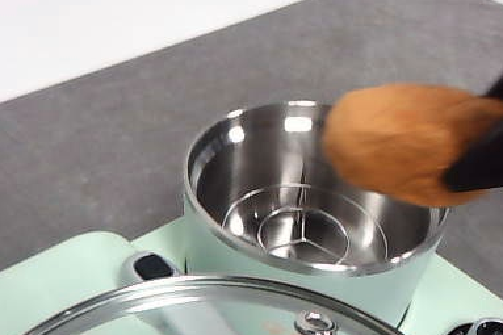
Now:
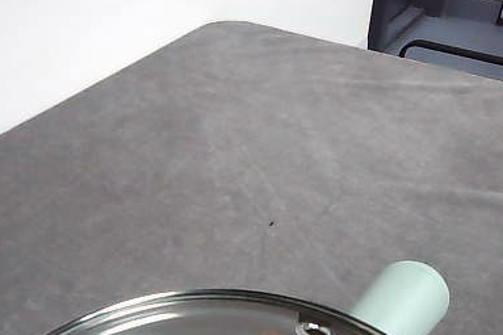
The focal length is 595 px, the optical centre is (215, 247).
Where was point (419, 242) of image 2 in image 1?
out of view
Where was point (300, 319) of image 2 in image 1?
moved
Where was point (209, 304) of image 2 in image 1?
moved
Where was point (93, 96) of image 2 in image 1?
[286, 13]
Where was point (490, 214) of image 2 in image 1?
out of view
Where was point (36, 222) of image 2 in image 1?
[233, 90]
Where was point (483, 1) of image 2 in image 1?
out of view
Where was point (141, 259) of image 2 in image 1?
hidden
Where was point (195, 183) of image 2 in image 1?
[349, 86]
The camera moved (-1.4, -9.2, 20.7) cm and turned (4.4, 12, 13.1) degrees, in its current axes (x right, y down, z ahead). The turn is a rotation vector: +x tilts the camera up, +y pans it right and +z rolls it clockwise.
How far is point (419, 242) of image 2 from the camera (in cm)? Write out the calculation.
Match in image 1: out of view, so can't triangulate
Depth ≈ 46.5 cm
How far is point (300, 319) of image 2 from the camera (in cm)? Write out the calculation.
Match in image 1: it moved, so can't triangulate
Depth ≈ 20.5 cm
